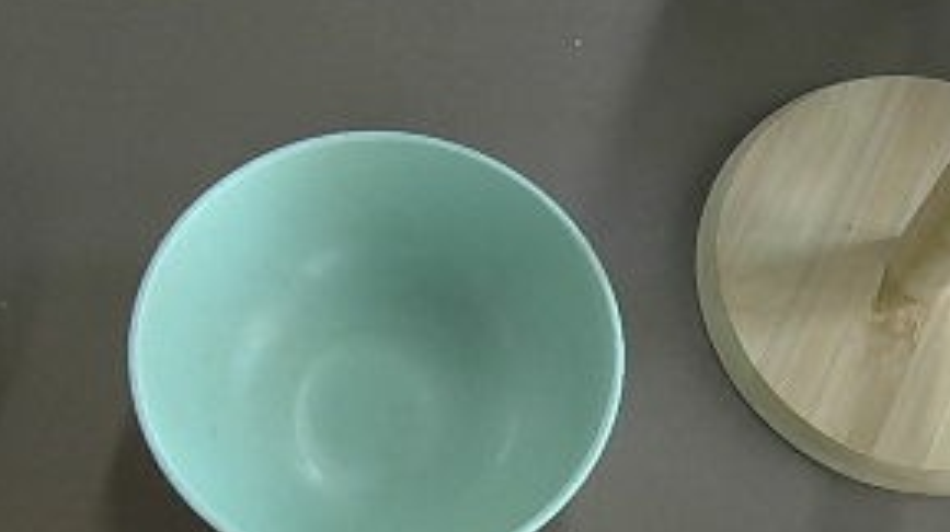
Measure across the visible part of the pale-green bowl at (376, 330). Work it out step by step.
True span ~ 13.3 cm
Opposite edges: (129, 357), (622, 357)
Span in the image = 622 - 129 = 493 px
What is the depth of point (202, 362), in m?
0.433
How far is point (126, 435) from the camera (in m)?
0.458
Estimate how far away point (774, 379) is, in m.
0.485
